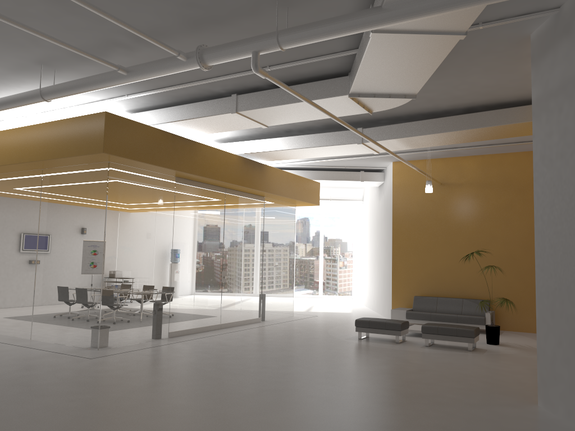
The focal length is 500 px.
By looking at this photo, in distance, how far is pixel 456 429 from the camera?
16.1 feet

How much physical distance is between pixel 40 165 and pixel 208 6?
547cm

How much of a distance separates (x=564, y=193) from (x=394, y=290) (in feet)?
29.0

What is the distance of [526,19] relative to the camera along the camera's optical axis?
5.76 meters

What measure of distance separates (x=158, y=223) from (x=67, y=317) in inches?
93.1

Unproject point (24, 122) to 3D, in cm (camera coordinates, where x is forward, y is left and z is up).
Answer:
(1093, 577, 205)

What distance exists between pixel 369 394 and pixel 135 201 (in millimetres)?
5602

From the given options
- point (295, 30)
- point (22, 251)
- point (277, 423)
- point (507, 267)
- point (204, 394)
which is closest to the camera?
point (277, 423)

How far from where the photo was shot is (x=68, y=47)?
586 cm

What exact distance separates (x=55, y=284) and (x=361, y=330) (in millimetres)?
6078

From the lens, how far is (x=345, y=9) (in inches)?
225

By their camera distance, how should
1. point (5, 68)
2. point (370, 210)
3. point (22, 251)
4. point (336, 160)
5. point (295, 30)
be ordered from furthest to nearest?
point (370, 210)
point (336, 160)
point (22, 251)
point (5, 68)
point (295, 30)

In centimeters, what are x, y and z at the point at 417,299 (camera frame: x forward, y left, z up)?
(1317, -344, -223)

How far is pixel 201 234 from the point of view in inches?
432

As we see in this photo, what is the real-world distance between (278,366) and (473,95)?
5.54 metres

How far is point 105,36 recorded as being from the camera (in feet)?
21.5

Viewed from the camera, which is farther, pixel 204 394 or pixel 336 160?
pixel 336 160

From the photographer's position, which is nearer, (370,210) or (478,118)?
(478,118)

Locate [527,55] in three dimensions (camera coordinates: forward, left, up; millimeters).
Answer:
(6849, -3301, 2197)

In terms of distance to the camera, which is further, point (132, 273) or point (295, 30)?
point (132, 273)

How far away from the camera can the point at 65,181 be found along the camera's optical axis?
935cm

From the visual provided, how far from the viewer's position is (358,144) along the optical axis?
1009 centimetres

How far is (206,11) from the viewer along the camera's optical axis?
19.2 feet
